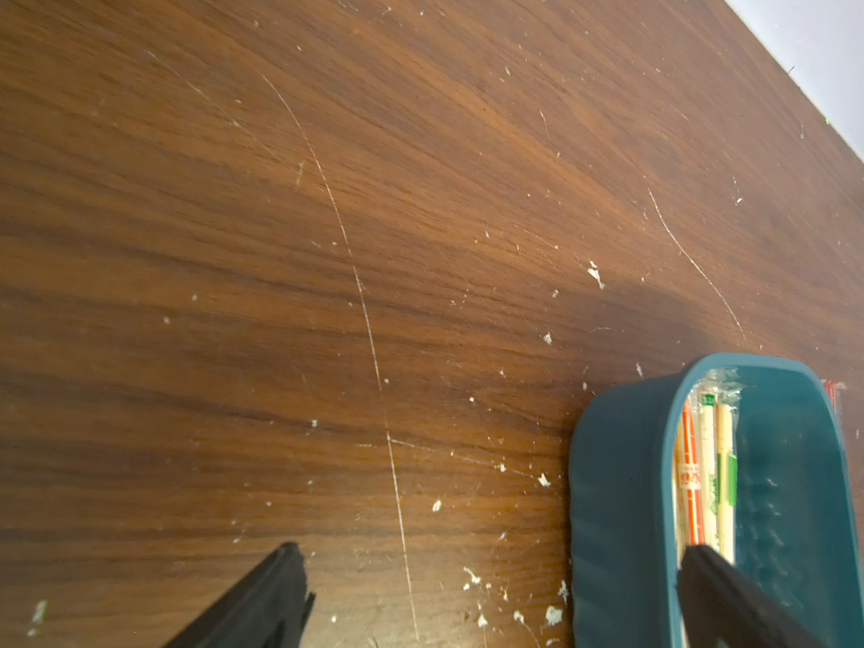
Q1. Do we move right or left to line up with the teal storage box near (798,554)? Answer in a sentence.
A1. Measured against the claw, the teal storage box near (798,554) lies right.

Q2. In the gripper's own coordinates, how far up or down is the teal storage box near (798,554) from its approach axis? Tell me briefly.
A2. You'd move 13.0 cm down.

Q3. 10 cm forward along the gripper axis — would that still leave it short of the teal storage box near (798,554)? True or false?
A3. false

